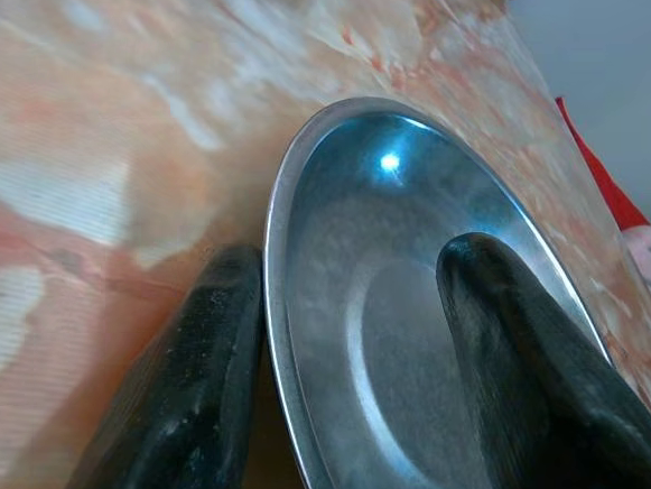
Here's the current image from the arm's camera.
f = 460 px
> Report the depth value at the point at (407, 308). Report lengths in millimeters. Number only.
174
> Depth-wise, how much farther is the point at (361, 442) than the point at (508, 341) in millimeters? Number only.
65
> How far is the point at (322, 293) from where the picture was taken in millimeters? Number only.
152
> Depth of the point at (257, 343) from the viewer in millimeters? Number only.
80
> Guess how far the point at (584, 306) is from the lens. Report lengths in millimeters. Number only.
221
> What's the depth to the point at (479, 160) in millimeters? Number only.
209
